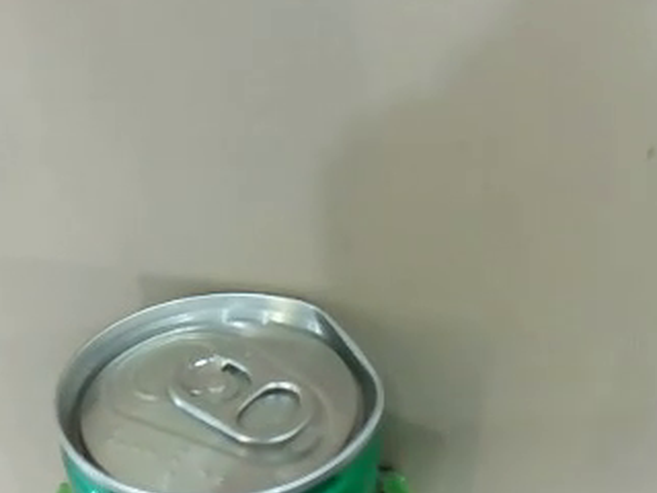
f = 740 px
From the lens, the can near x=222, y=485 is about 10.4 centimeters away.
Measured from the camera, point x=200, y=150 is 12.2 centimeters away.
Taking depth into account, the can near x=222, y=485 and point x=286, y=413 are 1.7 centimeters apart.
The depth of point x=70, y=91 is 12.1 centimeters.
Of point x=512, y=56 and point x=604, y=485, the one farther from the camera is point x=604, y=485.
